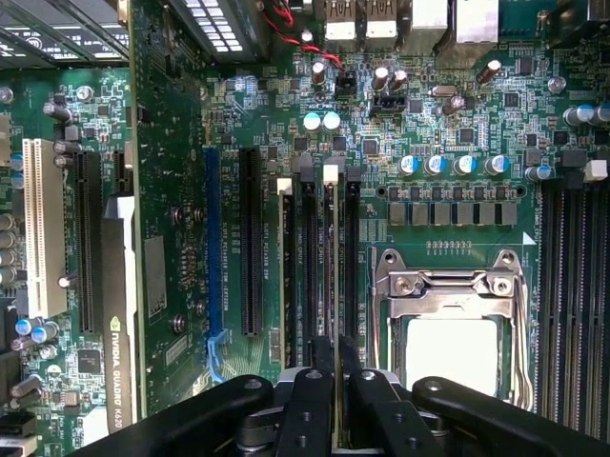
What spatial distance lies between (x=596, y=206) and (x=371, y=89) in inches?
4.72

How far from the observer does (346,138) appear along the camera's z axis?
182 mm

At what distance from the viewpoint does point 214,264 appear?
7.35 inches

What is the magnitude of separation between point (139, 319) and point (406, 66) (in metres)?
0.159

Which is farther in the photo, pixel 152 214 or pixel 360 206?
pixel 360 206

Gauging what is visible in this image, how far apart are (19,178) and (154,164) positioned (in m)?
0.109

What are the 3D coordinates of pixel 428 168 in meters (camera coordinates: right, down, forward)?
(0.059, -0.031, 0.178)

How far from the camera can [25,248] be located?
19.1cm

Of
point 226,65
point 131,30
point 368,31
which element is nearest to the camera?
point 131,30

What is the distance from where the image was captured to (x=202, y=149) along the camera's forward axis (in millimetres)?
172

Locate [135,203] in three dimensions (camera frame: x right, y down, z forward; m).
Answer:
(-0.053, -0.009, 0.117)

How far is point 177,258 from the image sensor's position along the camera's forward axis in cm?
14.4

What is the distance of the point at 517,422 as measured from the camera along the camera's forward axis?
0.278 ft

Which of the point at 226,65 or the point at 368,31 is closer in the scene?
the point at 368,31

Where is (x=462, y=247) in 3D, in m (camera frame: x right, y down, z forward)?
(0.077, 0.007, 0.181)

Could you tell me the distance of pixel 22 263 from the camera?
0.628 feet

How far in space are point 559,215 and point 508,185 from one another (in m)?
0.028

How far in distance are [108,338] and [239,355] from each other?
0.268 ft

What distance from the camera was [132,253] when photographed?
4.68 inches

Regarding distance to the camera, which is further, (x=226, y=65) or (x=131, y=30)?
(x=226, y=65)

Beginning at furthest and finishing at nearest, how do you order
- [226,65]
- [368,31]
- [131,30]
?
1. [226,65]
2. [368,31]
3. [131,30]

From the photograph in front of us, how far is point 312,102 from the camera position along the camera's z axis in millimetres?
182

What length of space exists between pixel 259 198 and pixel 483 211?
0.349 ft
